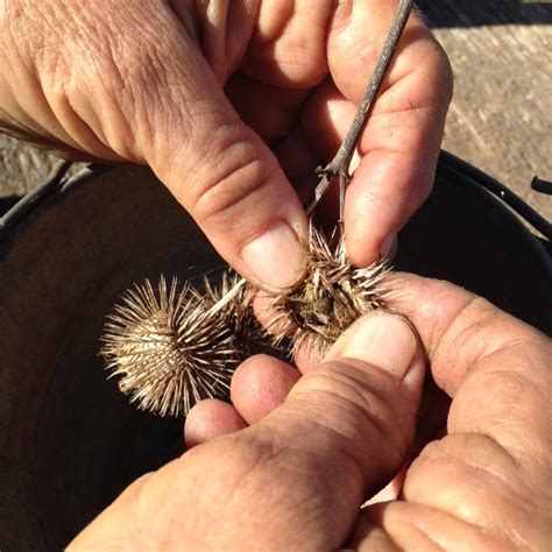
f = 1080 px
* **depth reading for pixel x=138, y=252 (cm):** 29.6
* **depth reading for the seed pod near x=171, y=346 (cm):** 23.4
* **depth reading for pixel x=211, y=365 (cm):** 24.3
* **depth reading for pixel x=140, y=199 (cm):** 28.3
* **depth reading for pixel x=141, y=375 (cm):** 23.7
